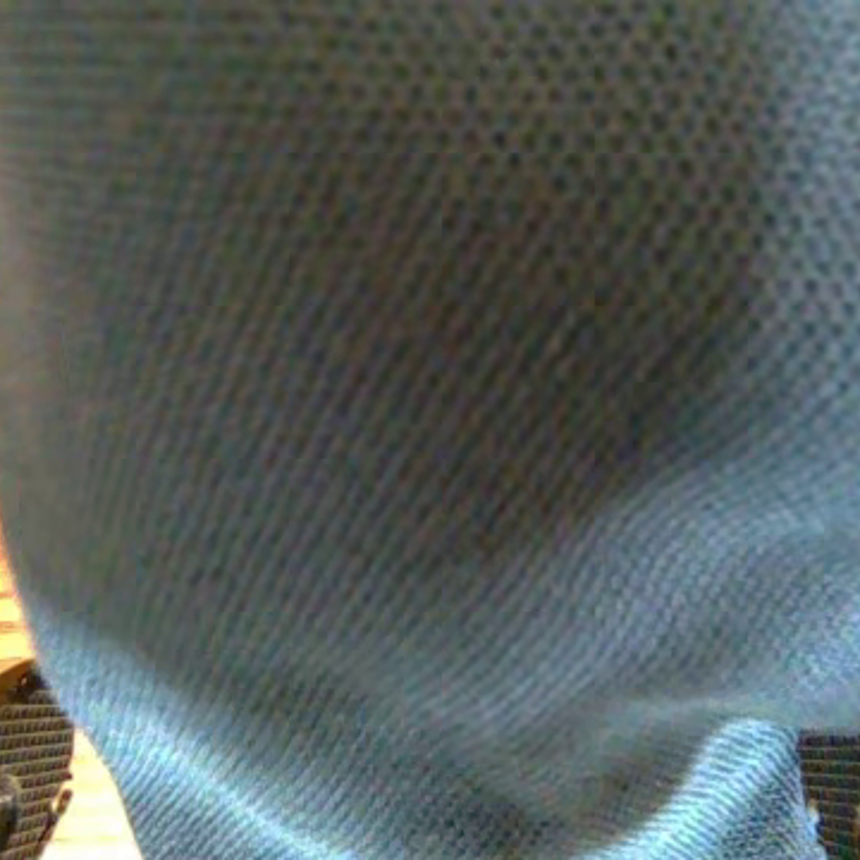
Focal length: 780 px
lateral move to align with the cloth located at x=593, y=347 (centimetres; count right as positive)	+1.3
